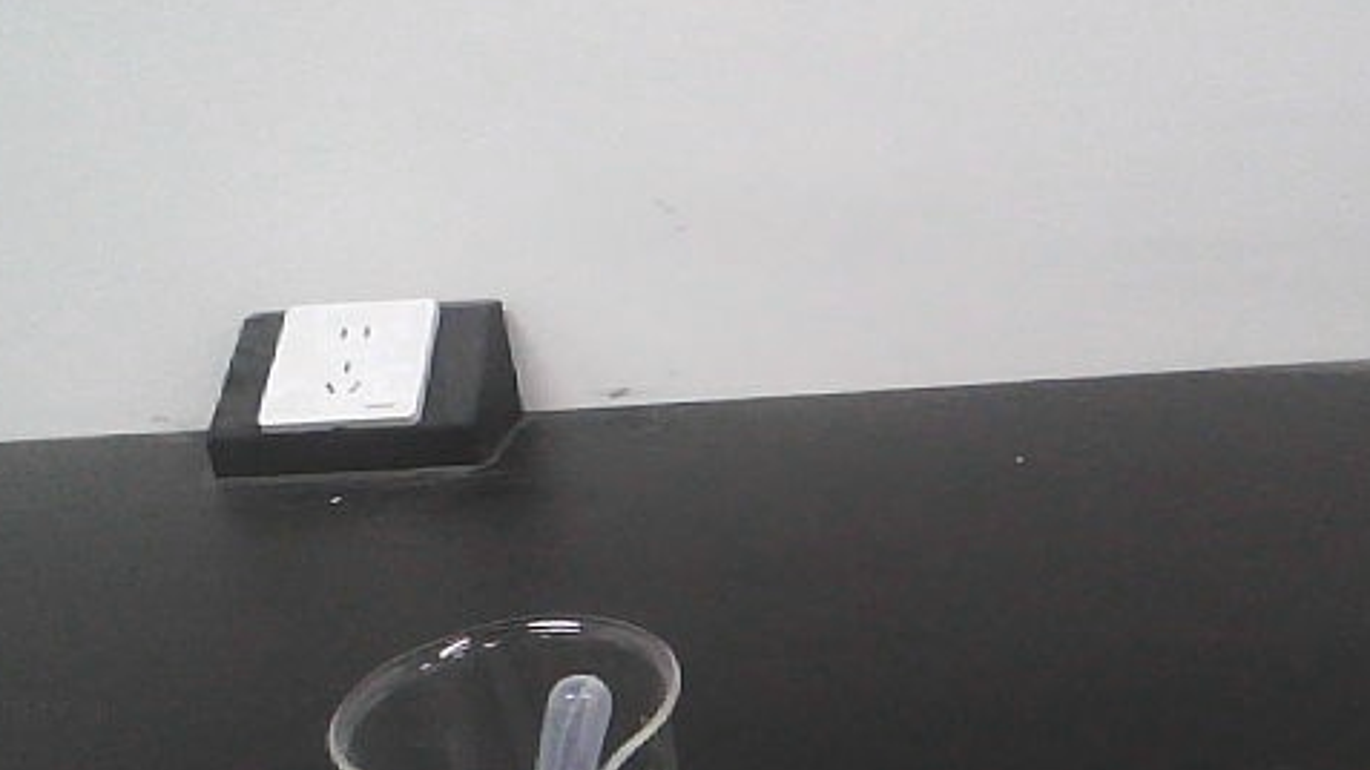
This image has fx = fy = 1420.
The camera is separated from the socket by 76.9 centimeters.
In reality, the socket is 8.7 centimeters wide.
